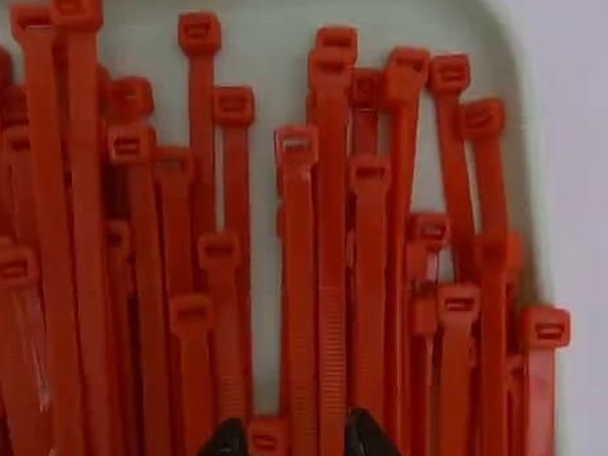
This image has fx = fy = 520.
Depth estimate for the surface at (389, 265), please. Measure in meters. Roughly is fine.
about 0.11 meters
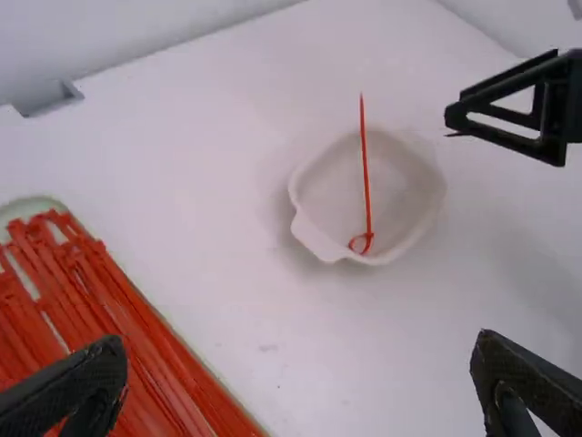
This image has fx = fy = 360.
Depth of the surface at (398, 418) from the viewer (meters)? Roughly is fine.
about 0.31 meters
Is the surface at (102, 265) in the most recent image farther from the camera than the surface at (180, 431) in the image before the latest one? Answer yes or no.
yes
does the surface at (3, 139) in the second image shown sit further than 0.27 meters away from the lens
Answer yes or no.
yes
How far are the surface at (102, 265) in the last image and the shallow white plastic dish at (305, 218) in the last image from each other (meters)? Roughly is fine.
about 0.19 meters
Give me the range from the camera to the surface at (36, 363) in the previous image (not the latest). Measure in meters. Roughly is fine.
about 0.11 meters
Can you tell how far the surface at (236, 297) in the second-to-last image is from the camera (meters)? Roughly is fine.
about 0.11 meters
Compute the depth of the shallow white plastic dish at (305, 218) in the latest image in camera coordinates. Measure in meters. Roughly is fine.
about 0.35 meters
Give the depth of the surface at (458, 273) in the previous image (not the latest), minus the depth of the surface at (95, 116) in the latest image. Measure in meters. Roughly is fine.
-0.28 meters
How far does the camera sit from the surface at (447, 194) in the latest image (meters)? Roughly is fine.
about 0.48 meters
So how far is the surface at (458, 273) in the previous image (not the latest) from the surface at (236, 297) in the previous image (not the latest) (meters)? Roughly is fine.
about 0.05 meters
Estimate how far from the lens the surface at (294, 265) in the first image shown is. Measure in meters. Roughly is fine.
about 0.11 meters
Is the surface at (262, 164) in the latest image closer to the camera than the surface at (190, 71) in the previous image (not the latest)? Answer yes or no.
no
